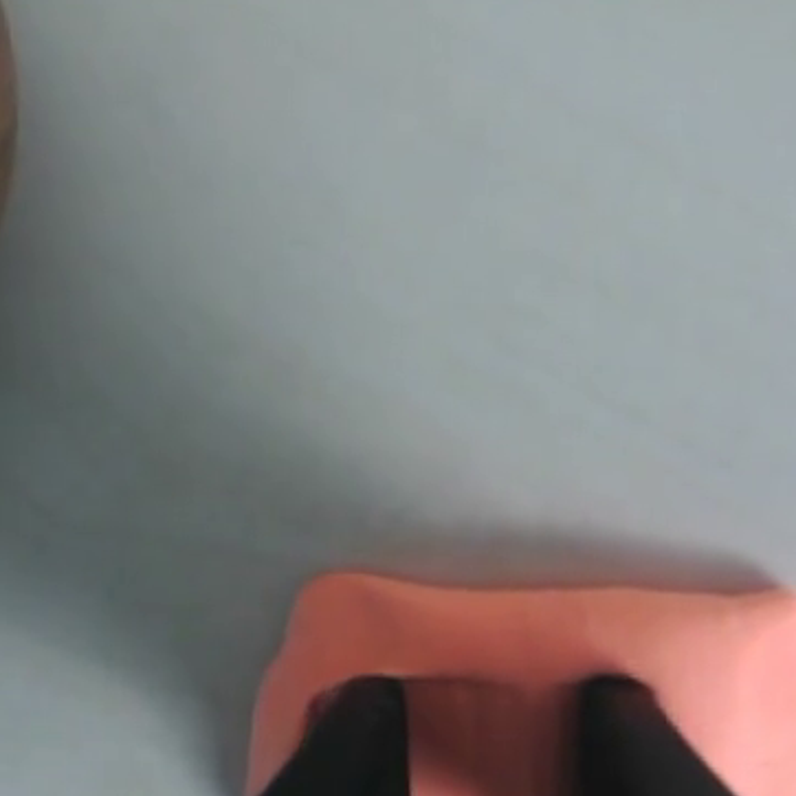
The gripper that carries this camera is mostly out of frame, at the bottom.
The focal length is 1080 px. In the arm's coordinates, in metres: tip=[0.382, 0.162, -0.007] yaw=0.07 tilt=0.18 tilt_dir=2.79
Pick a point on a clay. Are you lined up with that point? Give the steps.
Clay: at (731, 673)
Going straight down, the gripper lands at: (499, 757)
Offset right in the picture ≈ 0.025 m
Offset up in the picture ≈ 0.012 m
Picture right, in the arm's axes = (cos(yaw), sin(yaw)) = (cos(0.07), sin(0.07)) = (0.998, 0.070)
Picture up, in the arm's axes = (-sin(yaw), cos(yaw)) = (-0.070, 0.998)
Move = offset right × picture right + offset up × picture up = 0.025 × (0.998, 0.070) + 0.012 × (-0.070, 0.998) = (0.024, 0.014) m
Goal = tip + move = (0.382, 0.162) + (0.024, 0.014) = (0.406, 0.176) m
Distance to move = √(0.024² + 0.014²) = 0.028 m
Lined up (within 0.02 m)? 0.028 ≥ 0.02, so no
